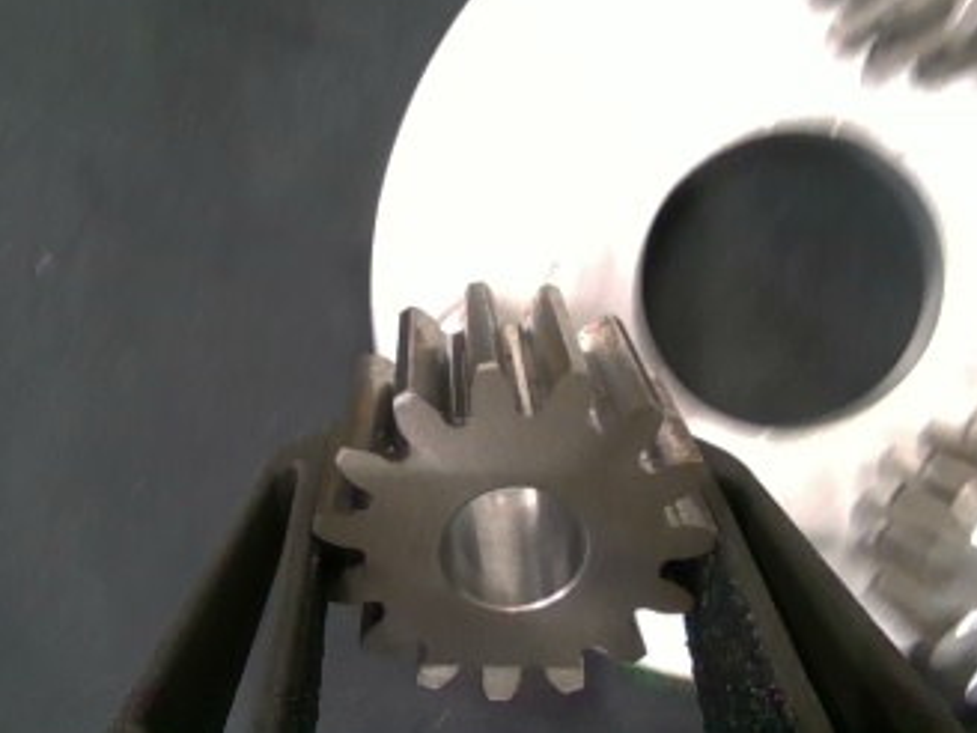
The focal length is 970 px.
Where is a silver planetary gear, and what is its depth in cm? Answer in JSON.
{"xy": [531, 394], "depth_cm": 9.8}
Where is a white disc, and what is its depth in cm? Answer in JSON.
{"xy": [618, 64], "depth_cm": 15.3}
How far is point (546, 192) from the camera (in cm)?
15.8
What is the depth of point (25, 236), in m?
0.166
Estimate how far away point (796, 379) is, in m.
0.168
